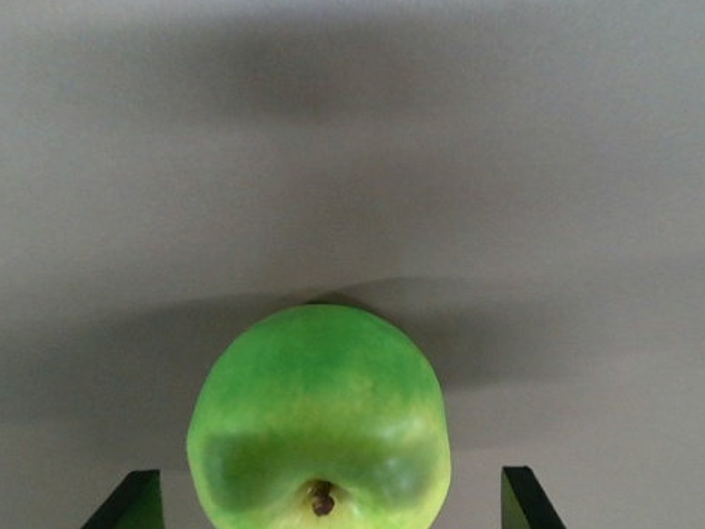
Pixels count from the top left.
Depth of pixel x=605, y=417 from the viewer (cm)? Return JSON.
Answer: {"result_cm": 22.4}
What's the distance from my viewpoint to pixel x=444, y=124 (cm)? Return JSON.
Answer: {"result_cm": 17.9}
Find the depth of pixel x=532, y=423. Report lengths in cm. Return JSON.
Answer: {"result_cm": 22.6}
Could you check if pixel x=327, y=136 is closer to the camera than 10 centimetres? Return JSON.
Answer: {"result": false}
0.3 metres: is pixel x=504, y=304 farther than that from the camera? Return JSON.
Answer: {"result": false}
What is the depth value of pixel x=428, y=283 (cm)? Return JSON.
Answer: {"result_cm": 20.3}
